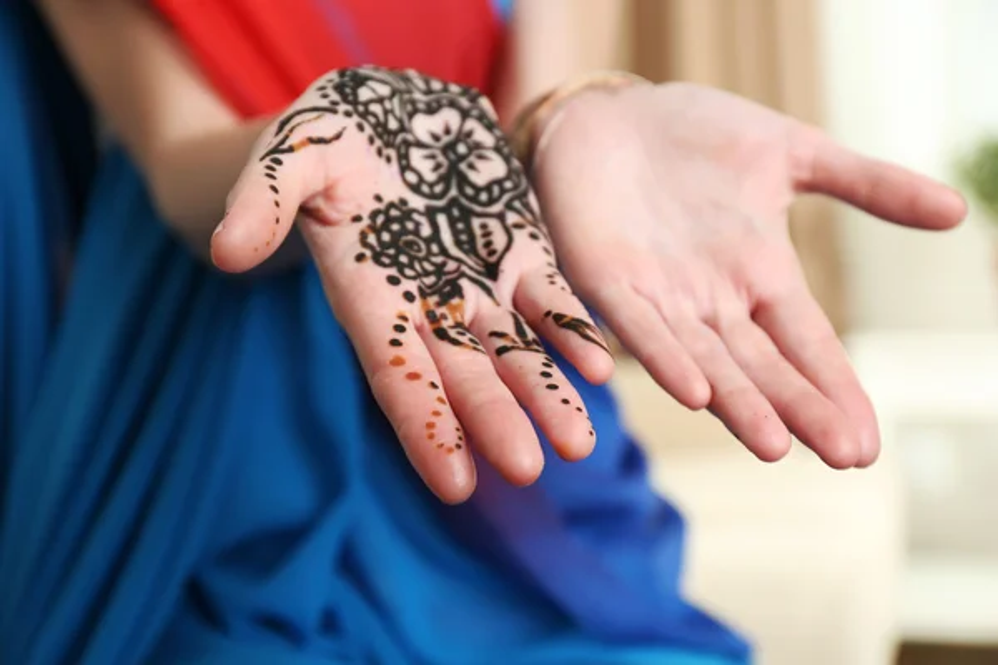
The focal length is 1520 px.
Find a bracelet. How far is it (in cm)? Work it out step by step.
Position in the image: (554, 103)
Edge pixels: (509, 142), (629, 72)
Span in pixels = sqrt((629 - 509)**2 + (142 - 72)**2) = 139 px
Physical span ~ 5.8 cm
Distance from the camera = focal length * physical span / span in pixels = 1520 * 5.8 / 139 = 63.4 cm
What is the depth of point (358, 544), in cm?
63.9
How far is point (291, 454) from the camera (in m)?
0.650
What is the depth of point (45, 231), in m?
0.731
